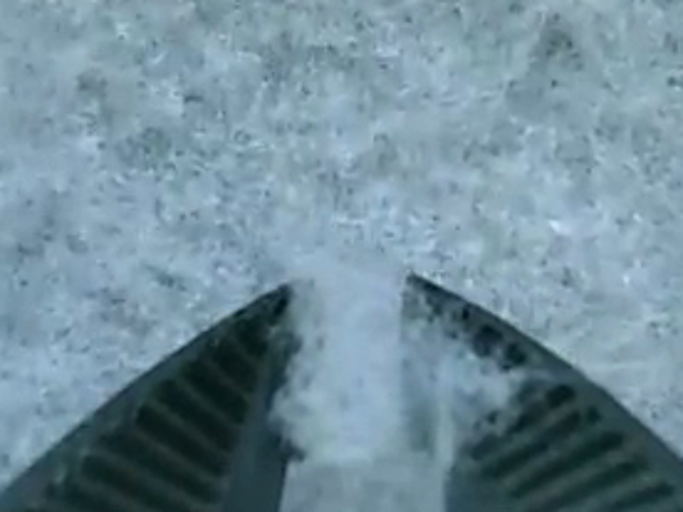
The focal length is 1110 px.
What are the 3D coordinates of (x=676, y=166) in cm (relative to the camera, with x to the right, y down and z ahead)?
(4.0, -1.1, 13.3)

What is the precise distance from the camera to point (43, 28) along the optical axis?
138 millimetres

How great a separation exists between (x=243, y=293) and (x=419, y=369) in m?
0.03

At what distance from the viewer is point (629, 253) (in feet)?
0.44

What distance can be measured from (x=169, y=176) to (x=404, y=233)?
0.03 metres

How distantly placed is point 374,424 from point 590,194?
37 mm

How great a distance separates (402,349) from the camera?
0.429ft

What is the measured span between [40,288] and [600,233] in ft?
0.22

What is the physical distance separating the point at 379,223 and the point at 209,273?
22 mm

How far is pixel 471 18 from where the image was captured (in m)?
0.13

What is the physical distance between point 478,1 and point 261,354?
0.166 feet

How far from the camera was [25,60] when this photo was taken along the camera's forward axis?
0.14 m

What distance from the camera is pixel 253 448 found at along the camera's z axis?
0.363 feet

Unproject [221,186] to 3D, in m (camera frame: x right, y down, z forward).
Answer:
(-0.015, -0.008, 0.137)

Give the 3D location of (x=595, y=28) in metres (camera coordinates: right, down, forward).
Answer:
(0.031, -0.028, 0.133)

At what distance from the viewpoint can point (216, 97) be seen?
0.14 m

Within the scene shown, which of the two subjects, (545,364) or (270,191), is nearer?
(545,364)

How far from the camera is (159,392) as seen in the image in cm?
11.1

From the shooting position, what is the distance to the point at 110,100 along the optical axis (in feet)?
0.45
